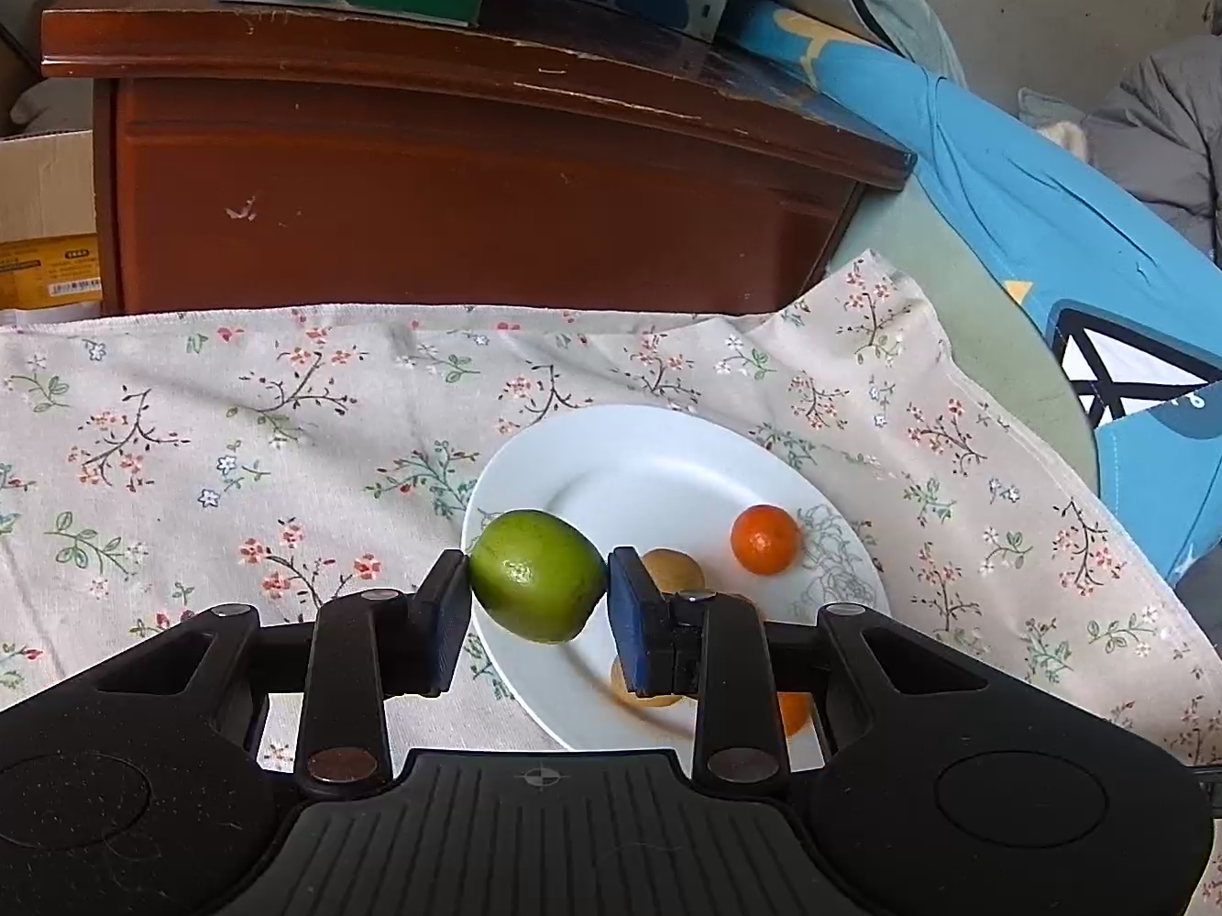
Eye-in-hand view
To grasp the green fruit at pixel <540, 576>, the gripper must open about 2.9 centimeters.
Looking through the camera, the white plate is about 32.4 centimeters away.
